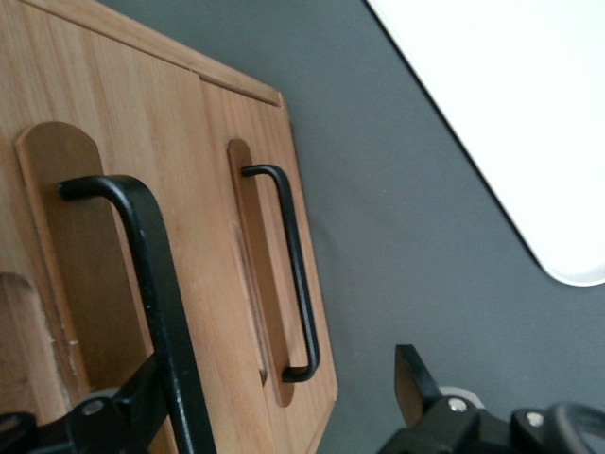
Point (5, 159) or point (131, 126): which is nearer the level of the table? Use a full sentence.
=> The one that's lower is point (131, 126).
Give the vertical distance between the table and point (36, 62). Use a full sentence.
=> Relative to the table, the height of point (36, 62) is 27.3 cm.
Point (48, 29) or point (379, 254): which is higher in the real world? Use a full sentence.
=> Of point (48, 29) and point (379, 254), point (48, 29) is higher.
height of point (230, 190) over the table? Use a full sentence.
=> Point (230, 190) is 15.7 cm above the table.
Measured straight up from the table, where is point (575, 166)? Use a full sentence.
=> Relative to the table, the height of point (575, 166) is 0.0 cm.
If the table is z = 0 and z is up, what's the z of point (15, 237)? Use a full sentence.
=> Point (15, 237) is 29.9 cm above the table.
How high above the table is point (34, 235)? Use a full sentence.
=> Relative to the table, the height of point (34, 235) is 29.3 cm.
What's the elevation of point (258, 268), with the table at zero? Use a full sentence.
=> Point (258, 268) is 14.3 cm above the table.
